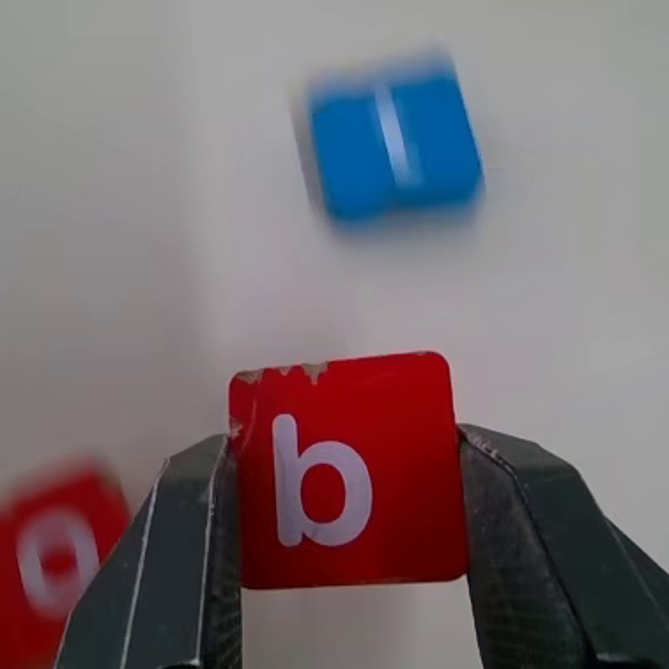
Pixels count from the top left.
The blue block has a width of 3.2 centimetres.
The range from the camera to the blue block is 14.5 centimetres.
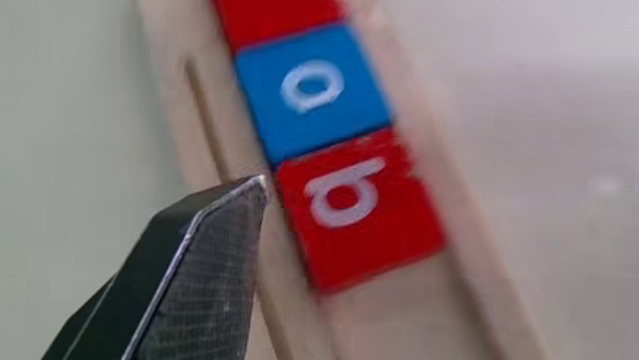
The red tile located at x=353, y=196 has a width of 3.0 centimetres.
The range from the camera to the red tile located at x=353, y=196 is 12.8 centimetres.
